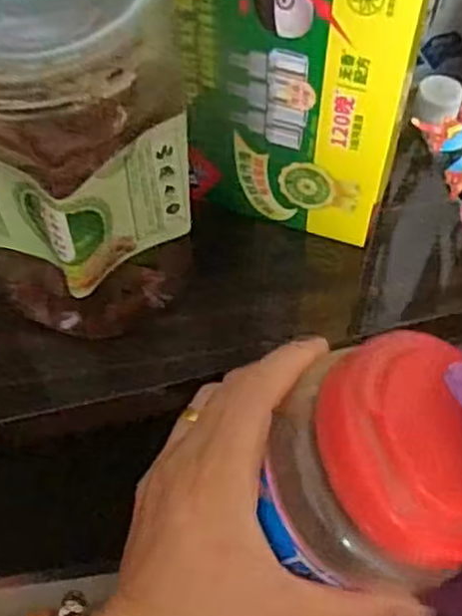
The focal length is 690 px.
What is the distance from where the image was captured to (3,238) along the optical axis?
310 mm

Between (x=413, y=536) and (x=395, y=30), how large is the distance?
183 mm

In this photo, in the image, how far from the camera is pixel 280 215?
367 millimetres

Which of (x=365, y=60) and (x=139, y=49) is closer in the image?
(x=139, y=49)

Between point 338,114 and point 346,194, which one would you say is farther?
point 346,194

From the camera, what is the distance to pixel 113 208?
11.31 inches

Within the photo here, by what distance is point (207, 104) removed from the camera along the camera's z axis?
328 mm

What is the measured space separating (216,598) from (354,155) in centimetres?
20.0

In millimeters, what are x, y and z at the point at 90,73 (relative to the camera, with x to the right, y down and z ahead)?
(-42, -70, 227)

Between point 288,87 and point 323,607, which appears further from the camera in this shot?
point 288,87

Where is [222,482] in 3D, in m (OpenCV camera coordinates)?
(-0.003, 0.064, 0.248)

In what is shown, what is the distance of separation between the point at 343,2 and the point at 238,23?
4.5 cm

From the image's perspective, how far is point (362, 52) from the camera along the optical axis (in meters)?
0.28

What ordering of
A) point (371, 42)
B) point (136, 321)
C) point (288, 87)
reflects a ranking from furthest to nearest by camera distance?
point (136, 321)
point (288, 87)
point (371, 42)

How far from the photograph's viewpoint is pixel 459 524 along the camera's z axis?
22.3cm

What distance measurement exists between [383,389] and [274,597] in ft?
0.29

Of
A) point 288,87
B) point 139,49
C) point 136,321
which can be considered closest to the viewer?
point 139,49

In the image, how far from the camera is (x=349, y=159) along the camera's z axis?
1.061 ft

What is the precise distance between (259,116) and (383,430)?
0.531 ft

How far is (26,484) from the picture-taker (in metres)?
0.70

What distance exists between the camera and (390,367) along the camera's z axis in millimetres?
240

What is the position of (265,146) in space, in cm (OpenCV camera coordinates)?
(1.7, -7.3, 33.5)

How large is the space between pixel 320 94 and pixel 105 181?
9.8 cm
